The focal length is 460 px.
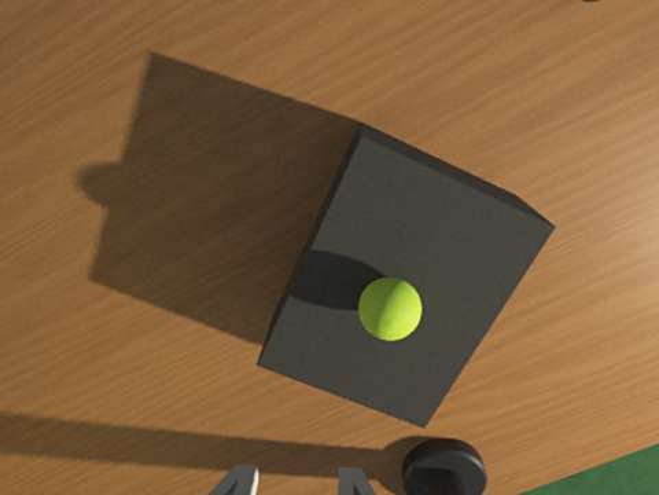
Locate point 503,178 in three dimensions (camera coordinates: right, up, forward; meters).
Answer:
(0.148, 0.059, 0.387)

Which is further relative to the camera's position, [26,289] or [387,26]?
[26,289]

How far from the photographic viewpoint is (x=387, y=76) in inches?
14.32

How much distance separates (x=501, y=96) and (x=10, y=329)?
1.643 ft

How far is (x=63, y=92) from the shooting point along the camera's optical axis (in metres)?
0.383

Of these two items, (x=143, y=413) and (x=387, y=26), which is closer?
(x=387, y=26)

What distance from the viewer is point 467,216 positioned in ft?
1.027

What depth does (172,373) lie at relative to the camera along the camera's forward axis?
0.477 m

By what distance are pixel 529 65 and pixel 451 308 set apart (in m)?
0.199

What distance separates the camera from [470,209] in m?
0.311

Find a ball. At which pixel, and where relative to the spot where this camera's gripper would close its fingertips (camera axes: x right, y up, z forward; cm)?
(390, 308), offset (4.6, 1.0, 19.5)

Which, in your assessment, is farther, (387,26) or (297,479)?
(297,479)

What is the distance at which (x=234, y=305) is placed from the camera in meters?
0.446

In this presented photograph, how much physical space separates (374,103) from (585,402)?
1.210ft

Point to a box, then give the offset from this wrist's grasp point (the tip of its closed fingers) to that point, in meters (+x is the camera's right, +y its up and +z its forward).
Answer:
(416, 245), offset (0.068, 0.050, 0.222)

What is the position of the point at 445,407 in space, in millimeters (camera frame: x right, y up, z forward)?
(121, -166, 477)

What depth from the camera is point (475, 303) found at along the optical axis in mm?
336

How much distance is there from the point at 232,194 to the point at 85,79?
0.143 metres

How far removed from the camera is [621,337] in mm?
437
